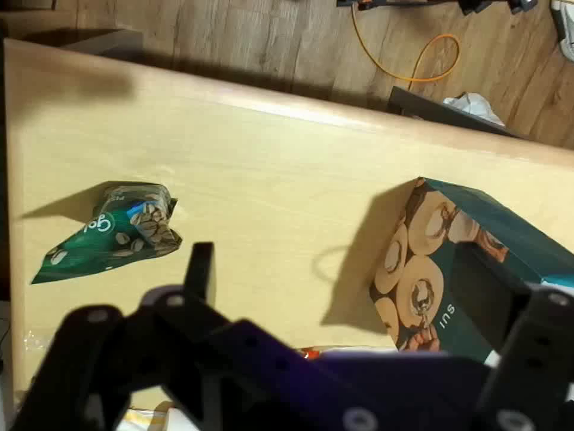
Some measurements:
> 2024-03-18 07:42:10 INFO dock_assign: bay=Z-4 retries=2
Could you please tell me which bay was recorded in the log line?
The bay recorded was Z-4.
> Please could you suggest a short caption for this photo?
Gripper above a tabletop with packaged goods
> Report the point-to-point distance between the wooden table at pixel (258, 150) and point (0, 358).
roughly 117.3 centimeters
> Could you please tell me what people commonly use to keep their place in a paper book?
A bookmark
> Tell me how far into the scene point (443, 168) sits, measured from the camera.
roughly 66.8 centimeters
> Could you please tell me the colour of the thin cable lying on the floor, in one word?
Orange
> which is deeper point (330, 97) or the wooden table at pixel (258, 150)
point (330, 97)
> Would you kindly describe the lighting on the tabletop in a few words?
Bright, with distinct shadows
